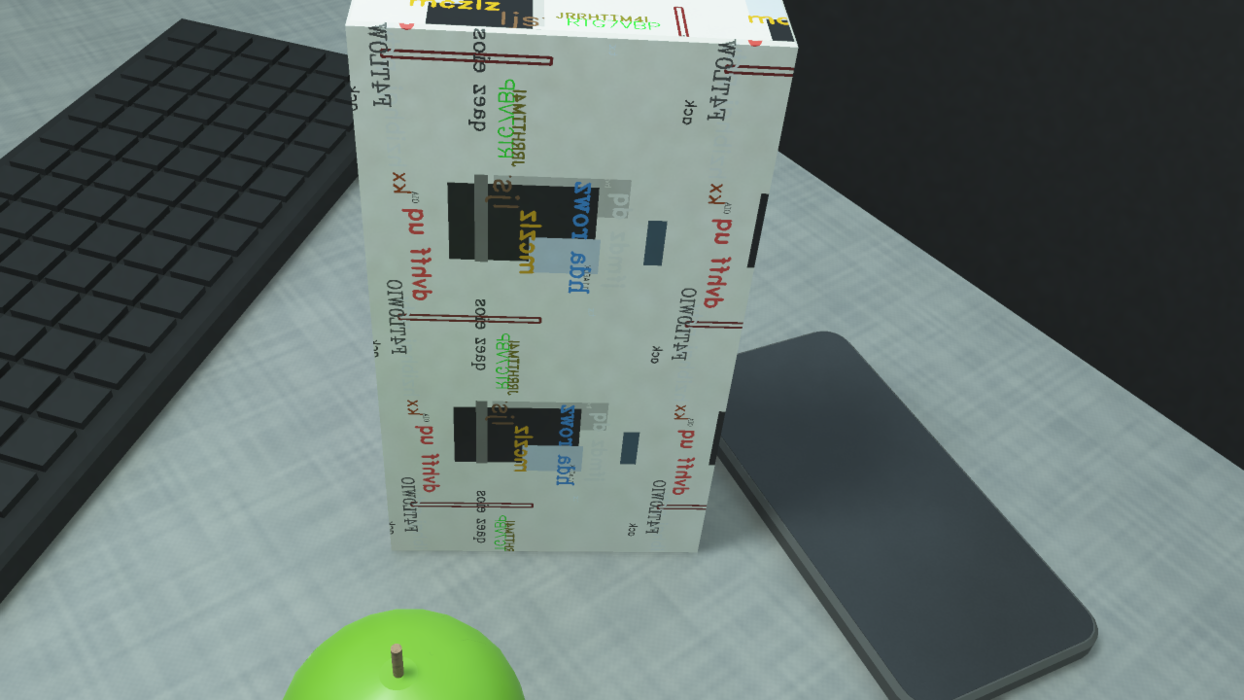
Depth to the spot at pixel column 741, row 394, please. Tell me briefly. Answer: About 0.410 m from the camera.
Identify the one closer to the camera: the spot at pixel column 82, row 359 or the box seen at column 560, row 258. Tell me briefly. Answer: The nearer one is the box seen at column 560, row 258.
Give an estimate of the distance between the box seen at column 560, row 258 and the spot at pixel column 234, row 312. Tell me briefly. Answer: About 0.189 m apart.
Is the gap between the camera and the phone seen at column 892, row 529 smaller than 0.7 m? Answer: Yes
